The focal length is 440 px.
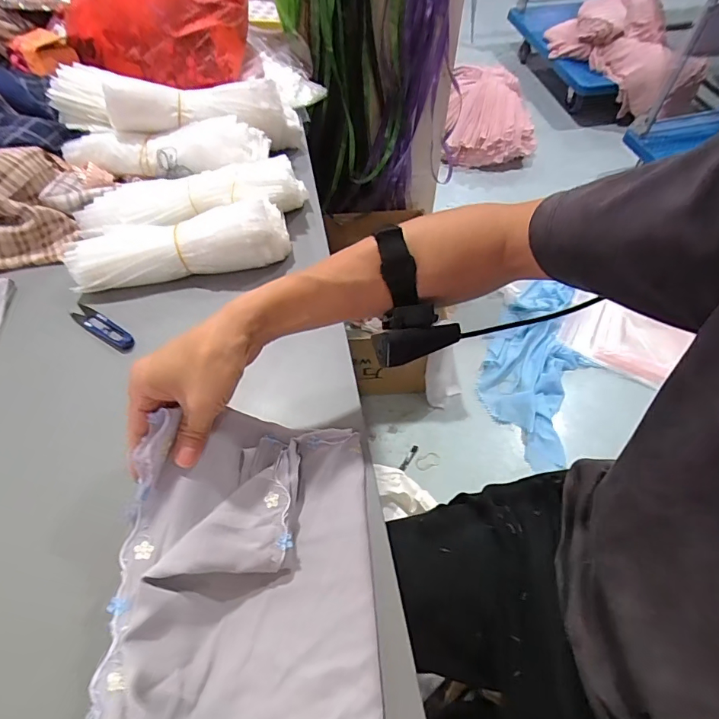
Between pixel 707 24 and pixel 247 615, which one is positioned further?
pixel 707 24

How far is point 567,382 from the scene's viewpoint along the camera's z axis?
1266 millimetres

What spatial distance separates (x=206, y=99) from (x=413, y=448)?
87.5 centimetres

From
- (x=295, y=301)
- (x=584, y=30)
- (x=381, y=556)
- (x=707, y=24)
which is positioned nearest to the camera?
(x=295, y=301)

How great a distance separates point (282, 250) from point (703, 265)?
0.431 meters

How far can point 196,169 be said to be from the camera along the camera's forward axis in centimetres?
61.7

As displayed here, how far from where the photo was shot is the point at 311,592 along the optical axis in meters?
0.358

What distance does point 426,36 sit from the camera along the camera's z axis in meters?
0.953

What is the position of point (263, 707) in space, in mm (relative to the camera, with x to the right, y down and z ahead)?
(-68, 247, 316)

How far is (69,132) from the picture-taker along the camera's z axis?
2.072 feet

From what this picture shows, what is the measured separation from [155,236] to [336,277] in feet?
1.021

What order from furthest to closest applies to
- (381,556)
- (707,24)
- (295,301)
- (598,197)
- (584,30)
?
(584,30) > (707,24) > (381,556) > (295,301) > (598,197)

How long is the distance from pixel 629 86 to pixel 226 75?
2.077 meters

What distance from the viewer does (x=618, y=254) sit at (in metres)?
0.282

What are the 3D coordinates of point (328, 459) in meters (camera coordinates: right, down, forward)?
(-0.028, 0.092, 0.407)

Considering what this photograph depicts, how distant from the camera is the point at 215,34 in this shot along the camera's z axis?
73.2 centimetres

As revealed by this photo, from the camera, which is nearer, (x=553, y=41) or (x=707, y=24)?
(x=707, y=24)

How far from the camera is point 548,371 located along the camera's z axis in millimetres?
1275

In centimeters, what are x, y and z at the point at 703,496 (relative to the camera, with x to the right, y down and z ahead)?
(21.1, 8.4, 27.3)

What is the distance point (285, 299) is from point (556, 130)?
2.156m

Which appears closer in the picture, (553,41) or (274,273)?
(274,273)

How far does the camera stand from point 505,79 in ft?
6.399

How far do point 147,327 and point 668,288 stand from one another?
0.497m
